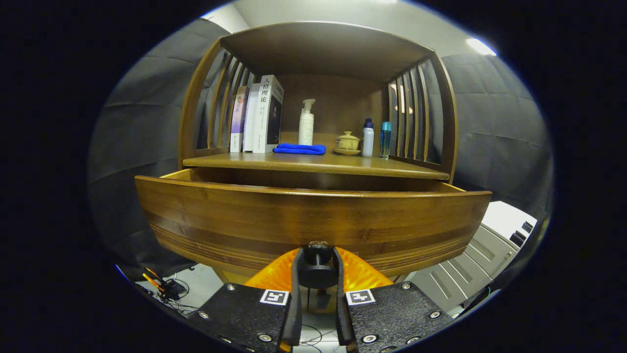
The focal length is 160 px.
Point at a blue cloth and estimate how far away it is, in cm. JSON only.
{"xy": [286, 147], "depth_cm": 43.4}
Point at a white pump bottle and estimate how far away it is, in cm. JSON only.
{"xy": [305, 125], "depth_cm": 45.3}
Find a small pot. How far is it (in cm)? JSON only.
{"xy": [347, 142], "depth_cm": 46.2}
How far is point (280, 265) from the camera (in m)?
0.105
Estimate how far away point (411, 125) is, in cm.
39.3
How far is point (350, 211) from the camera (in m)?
0.137
